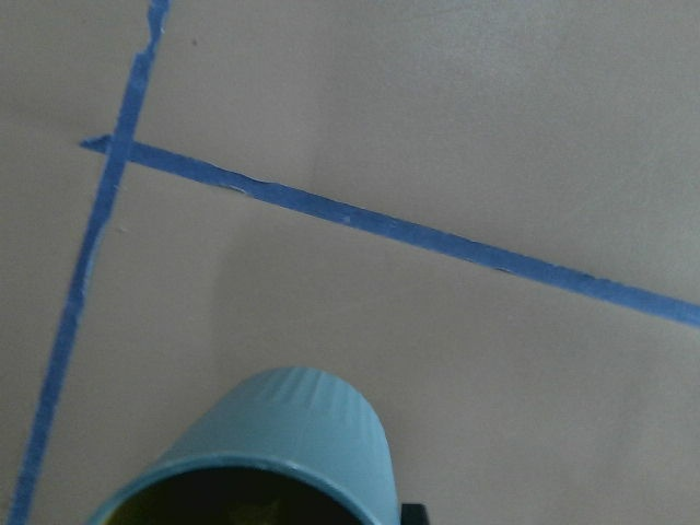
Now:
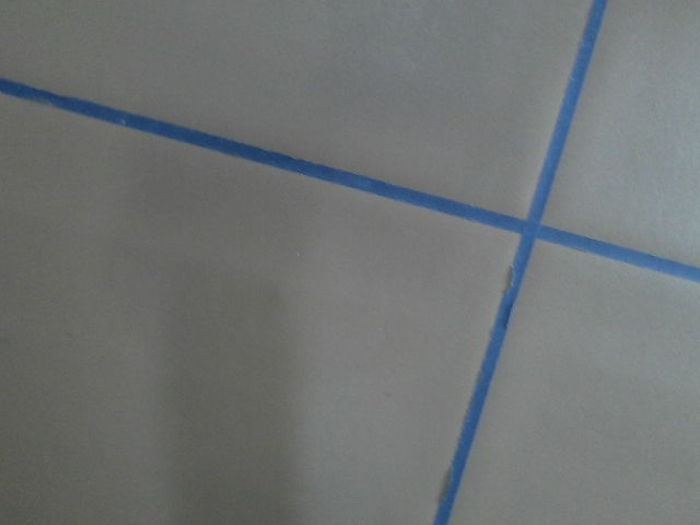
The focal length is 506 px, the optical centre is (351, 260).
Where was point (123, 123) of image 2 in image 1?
[346, 223]
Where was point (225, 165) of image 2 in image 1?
[491, 286]
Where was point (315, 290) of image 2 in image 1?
[616, 472]
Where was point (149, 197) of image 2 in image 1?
[378, 329]
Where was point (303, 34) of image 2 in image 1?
[610, 101]
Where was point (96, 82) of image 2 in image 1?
[311, 165]
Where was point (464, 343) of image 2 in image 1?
out of view
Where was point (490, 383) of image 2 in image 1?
out of view
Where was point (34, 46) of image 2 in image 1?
[226, 114]
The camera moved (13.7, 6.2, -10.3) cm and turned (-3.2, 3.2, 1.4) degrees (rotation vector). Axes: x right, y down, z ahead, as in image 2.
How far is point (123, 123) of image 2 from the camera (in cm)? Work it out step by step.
In image 1: (346, 223)
Lens distortion: small
Without the rotation = (346, 223) rotated by (3.2, -3.2, -1.4) degrees = (316, 195)
Disparity in x = 316 - 123 = 193 px
Pixels from centre = 316 - 351 = -35 px
Depth = (focal length × move right - pixels from centre × move ahead) / disparity = (506 × 13.7 - (-35) × (-10.3)) / 193 = (6932.2 - 360.5) / 193 = 6571.7 / 193 = 34.1 cm
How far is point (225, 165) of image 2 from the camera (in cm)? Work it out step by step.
In image 1: (491, 286)
Lens distortion: small
Without the rotation = (491, 286) rotated by (3.2, -3.2, -1.4) degrees = (461, 255)
Disparity in x = 461 - 225 = 236 px
Pixels from centre = 461 - 351 = 110 px
Depth = (focal length × move right - pixels from centre × move ahead) / disparity = (506 × 13.7 - 110 × (-10.3)) / 236 = (6932.2 - (-1133)) / 236 = 8065.2 / 236 = 34.2 cm
